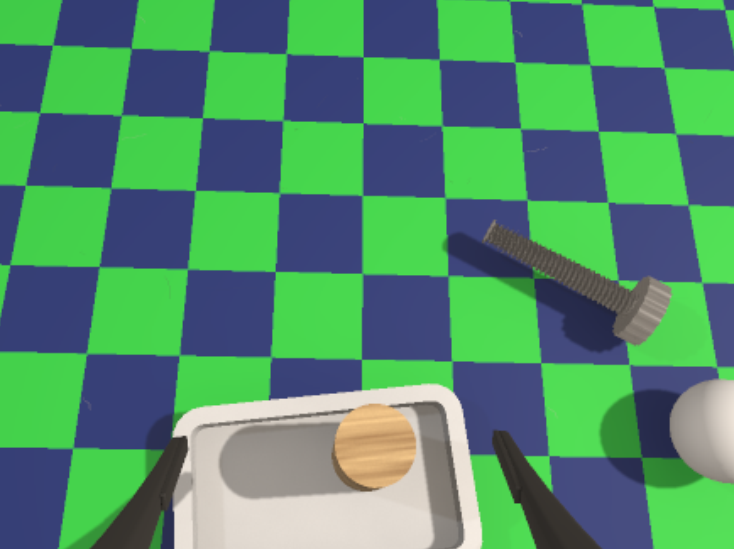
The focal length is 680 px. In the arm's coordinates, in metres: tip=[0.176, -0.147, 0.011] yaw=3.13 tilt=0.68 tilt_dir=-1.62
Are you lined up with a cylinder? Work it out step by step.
Cylinder: at (372, 448)
Going straight down, the gripper lands at: (331, 466)
Gap right in the picture ≈ 0.012 m
Gap up in the picture ≈ 0.002 m
Picture right, in the arm's axes = (cos(yaw), sin(yaw)) = (cos(3.13), sin(3.13)) = (-1.000, 0.012)
Picture up, in the arm's axes = (-sin(yaw), cos(yaw)) = (-0.012, -1.000)
Move = gap right × picture right + gap up × picture up = 0.012 × (-1.000, 0.012) + 0.002 × (-0.012, -1.000) = (-0.012, -0.002) m
Target = tip + move = (0.176, -0.147) + (-0.012, -0.002) = (0.164, -0.149) m
Distance to move = √((-0.012)² + (-0.002)²) = 0.012 m
Lined up (within 0.02 m)? 0.012 < 0.02, so yes
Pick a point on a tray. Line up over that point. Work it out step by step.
Tray: at (298, 505)
Going straight down, the gripper lands at: (331, 466)
Gap right in the picture ≈ -0.014 m
Gap up in the picture ≈ -0.015 m
Picture right, in the arm's axes = (cos(yaw), sin(yaw)) = (cos(3.13), sin(3.13)) = (-1.000, 0.012)
Picture up, in the arm's axes = (-sin(yaw), cos(yaw)) = (-0.012, -1.000)
Move = gap right × picture right + gap up × picture up = -0.014 × (-1.000, 0.012) + (-0.015) × (-0.012, -1.000) = (0.014, 0.015) m
Target = tip + move = (0.176, -0.147) + (0.014, 0.015) = (0.190, -0.132) m
Distance to move = √(0.014² + 0.015²) = 0.021 m
Lined up before the move (within 0.02 m)? 0.021 ≥ 0.02, so no
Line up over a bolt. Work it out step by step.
Bolt: at (628, 304)
Going straight down, the gripper lands at: (331, 466)
Gap right in the picture ≈ 0.124 m
Gap up in the picture ≈ 0.062 m
Picture right, in the arm's axes = (cos(yaw), sin(yaw)) = (cos(3.13), sin(3.13)) = (-1.000, 0.012)
Picture up, in the arm's axes = (-sin(yaw), cos(yaw)) = (-0.012, -1.000)
Move = gap right × picture right + gap up × picture up = 0.124 × (-1.000, 0.012) + 0.062 × (-0.012, -1.000) = (-0.125, -0.061) m
Target = tip + move = (0.176, -0.147) + (-0.125, -0.061) = (0.051, -0.208) m
Distance to move = √((-0.125)² + (-0.061)²) = 0.139 m
Lined up before the move (within 0.02 m)? 0.139 ≥ 0.02, so no
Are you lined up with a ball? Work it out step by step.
Ball: at (728, 431)
Going straight down, the gripper lands at: (331, 466)
Gap right in the picture ≈ 0.145 m
Gap up in the picture ≈ 0.008 m
Picture right, in the arm's axes = (cos(yaw), sin(yaw)) = (cos(3.13), sin(3.13)) = (-1.000, 0.012)
Picture up, in the arm's axes = (-sin(yaw), cos(yaw)) = (-0.012, -1.000)
Move = gap right × picture right + gap up × picture up = 0.145 × (-1.000, 0.012) + 0.008 × (-0.012, -1.000) = (-0.145, -0.006) m
Target = tip + move = (0.176, -0.147) + (-0.145, -0.006) = (0.031, -0.153) m
Distance to move = √((-0.145)² + (-0.006)²) = 0.145 m
Lined up (within 0.02 m)? 0.145 ≥ 0.02, so no
